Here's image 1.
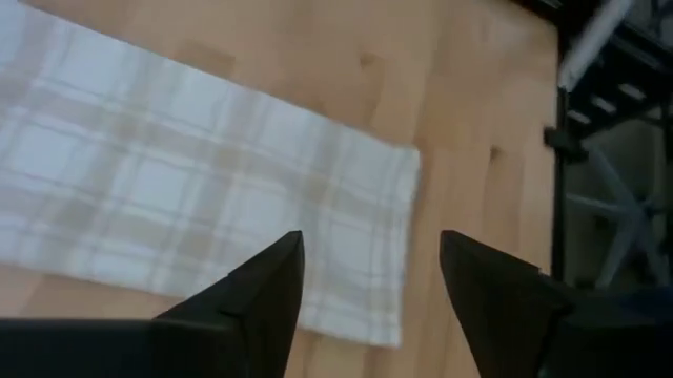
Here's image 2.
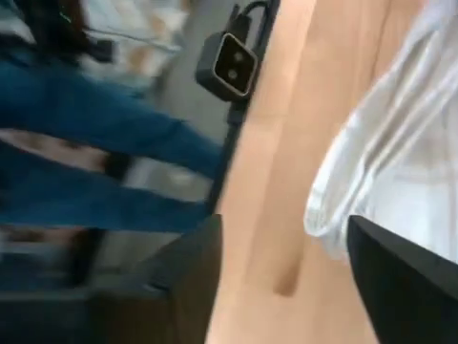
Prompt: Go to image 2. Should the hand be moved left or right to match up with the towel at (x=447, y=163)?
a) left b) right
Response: b

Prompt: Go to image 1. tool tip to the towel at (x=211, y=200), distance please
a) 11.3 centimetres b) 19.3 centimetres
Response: b

